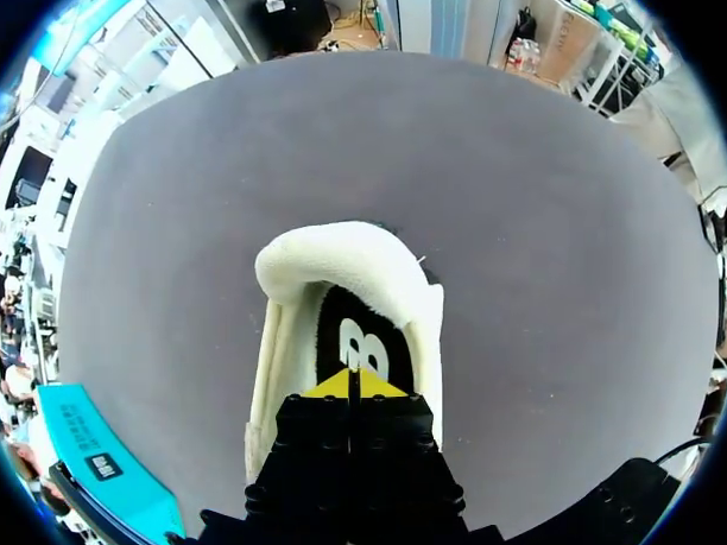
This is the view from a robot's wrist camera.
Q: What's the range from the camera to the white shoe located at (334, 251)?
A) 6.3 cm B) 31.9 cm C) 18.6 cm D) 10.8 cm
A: A
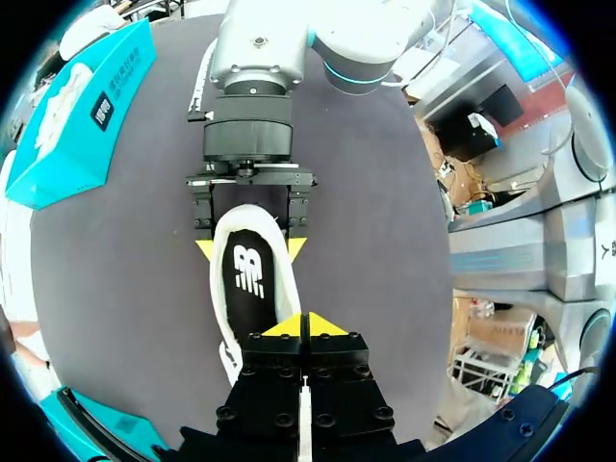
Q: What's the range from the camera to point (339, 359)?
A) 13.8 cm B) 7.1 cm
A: B
